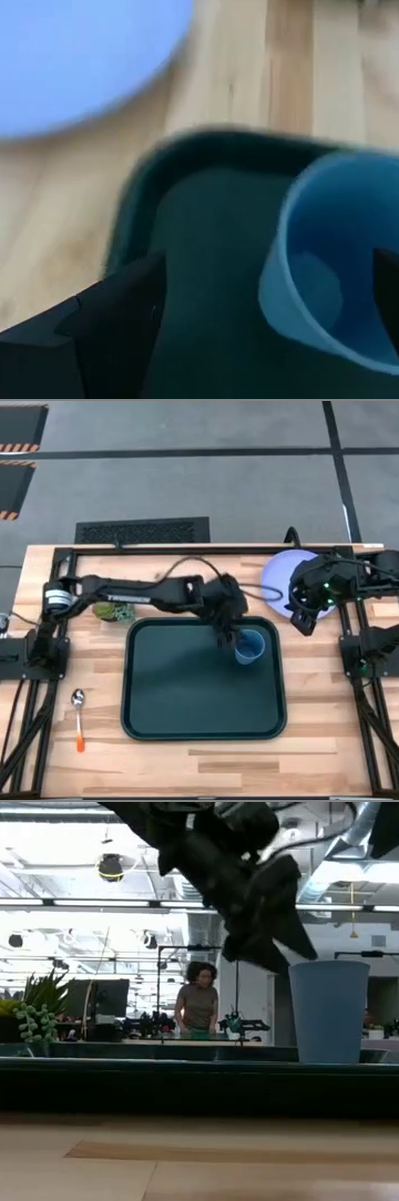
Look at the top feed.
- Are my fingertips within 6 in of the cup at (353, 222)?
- yep
